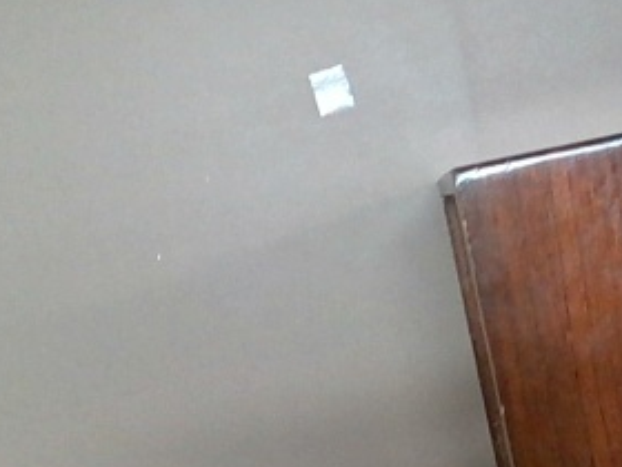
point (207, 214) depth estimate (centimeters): 60.8
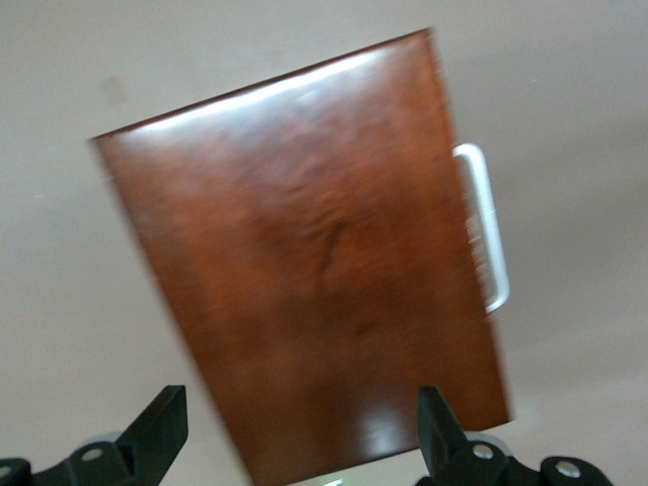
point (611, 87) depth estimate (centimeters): 47.9
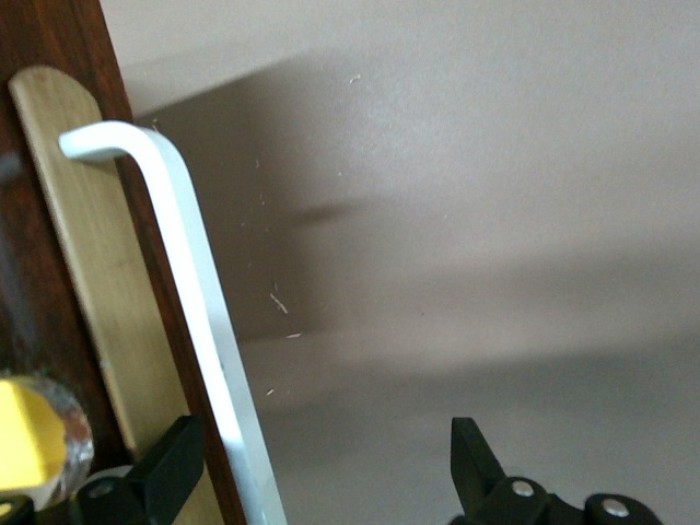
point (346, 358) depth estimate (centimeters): 28.2
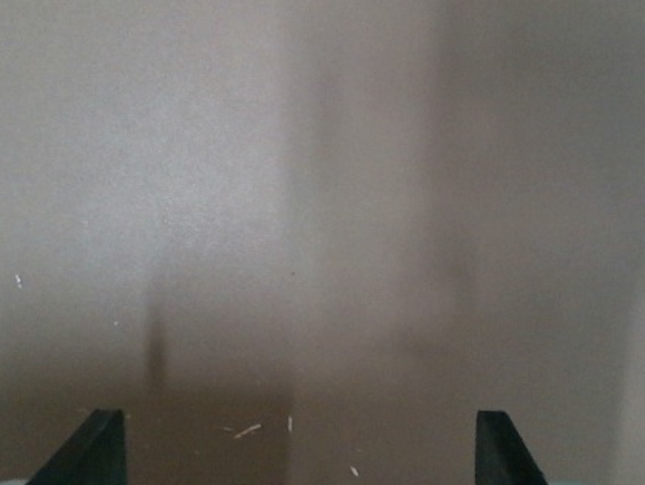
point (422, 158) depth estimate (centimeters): 31.2
